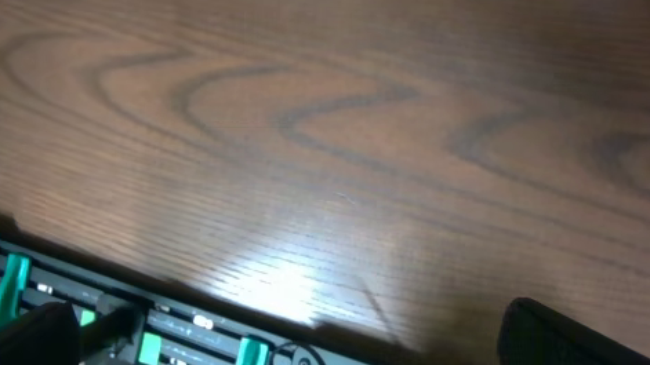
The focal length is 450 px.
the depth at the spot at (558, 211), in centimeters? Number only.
33.3
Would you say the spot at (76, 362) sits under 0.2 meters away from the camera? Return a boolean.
true
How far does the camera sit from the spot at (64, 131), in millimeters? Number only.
401
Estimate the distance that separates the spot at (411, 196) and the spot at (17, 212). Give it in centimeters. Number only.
36.9
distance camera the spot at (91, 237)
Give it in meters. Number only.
0.394
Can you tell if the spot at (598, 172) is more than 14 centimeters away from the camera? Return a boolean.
true
